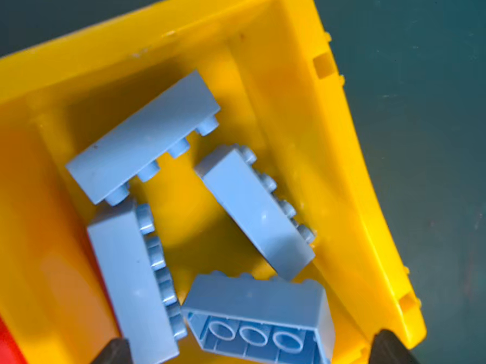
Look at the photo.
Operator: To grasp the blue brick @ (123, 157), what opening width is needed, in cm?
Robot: 1.9 cm
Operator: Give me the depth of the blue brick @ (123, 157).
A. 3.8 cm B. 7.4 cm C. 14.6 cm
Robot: C
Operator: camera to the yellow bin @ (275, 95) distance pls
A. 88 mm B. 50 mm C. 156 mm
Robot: C
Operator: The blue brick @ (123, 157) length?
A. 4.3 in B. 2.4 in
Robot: B
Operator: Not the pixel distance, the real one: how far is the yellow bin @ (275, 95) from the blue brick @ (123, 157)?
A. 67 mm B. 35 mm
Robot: A
